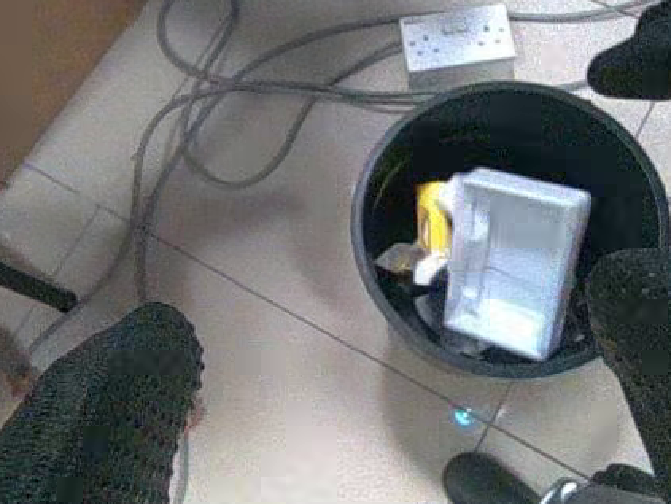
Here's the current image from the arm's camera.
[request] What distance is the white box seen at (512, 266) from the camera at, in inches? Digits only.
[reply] 21.7
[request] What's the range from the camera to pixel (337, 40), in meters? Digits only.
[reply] 0.835
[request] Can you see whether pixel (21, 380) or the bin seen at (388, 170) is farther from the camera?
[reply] pixel (21, 380)
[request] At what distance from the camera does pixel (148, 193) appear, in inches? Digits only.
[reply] 31.6
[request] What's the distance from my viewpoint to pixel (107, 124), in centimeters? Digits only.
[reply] 83.4
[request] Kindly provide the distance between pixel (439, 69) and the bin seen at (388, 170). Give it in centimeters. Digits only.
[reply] 27.0
